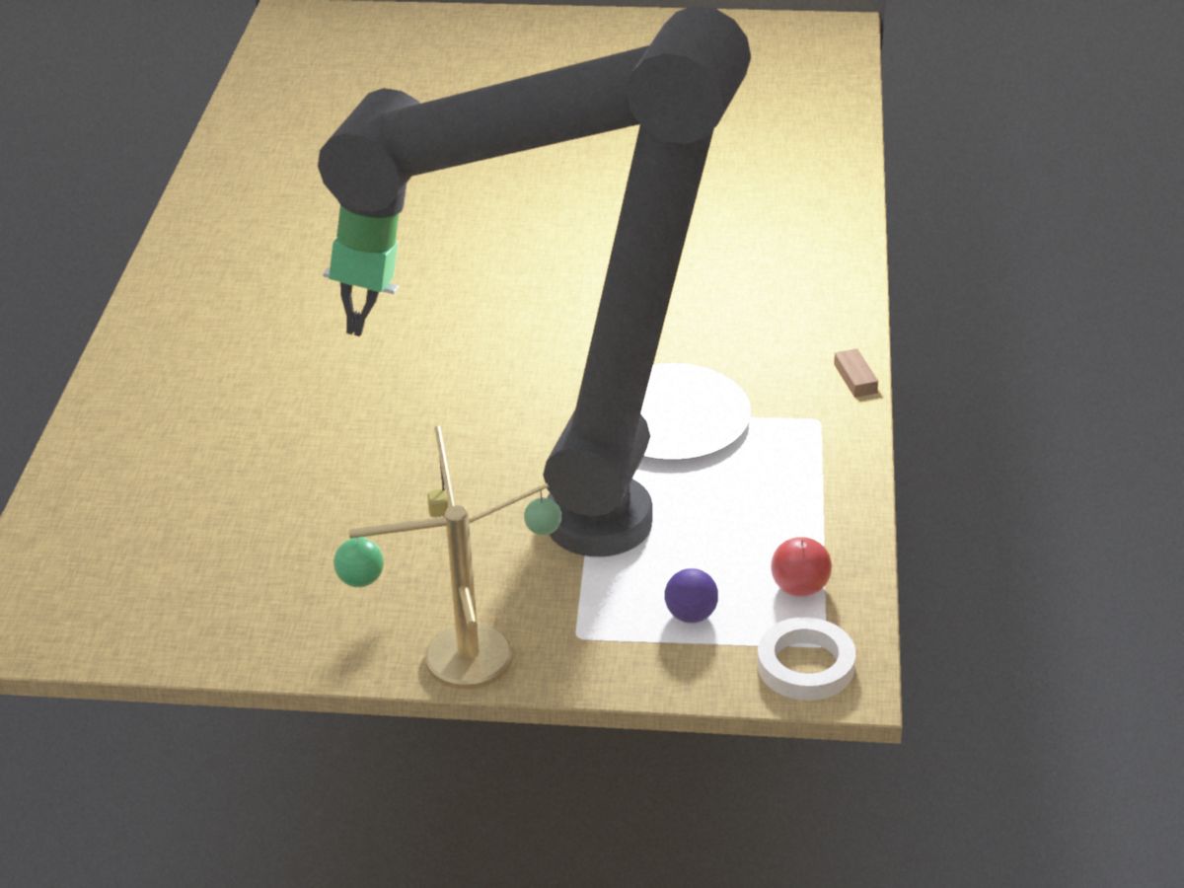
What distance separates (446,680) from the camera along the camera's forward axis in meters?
2.358

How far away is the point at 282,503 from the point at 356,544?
407mm

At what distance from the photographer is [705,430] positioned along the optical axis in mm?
2729

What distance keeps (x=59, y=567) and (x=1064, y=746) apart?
1719 millimetres

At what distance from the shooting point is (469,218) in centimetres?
317.7

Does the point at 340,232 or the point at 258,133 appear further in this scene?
the point at 258,133

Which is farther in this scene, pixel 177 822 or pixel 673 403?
pixel 177 822

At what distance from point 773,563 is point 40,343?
7.902 feet

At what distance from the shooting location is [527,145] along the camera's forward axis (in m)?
2.267

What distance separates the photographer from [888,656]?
2.388 m

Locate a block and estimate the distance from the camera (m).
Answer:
(855,372), 2.797 m

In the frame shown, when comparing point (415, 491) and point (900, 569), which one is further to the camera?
point (900, 569)

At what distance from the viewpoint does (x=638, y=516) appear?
8.348 ft

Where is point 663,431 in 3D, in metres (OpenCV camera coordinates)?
(0.097, -0.017, 2.730)

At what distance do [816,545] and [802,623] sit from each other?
0.341 feet

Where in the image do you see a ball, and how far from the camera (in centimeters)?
(542, 516), 226.3 centimeters

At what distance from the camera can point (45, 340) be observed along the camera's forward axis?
4.375 m

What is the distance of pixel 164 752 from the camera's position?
11.199ft

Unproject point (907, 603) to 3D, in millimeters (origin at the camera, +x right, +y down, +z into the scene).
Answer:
(573, 290, 3660)
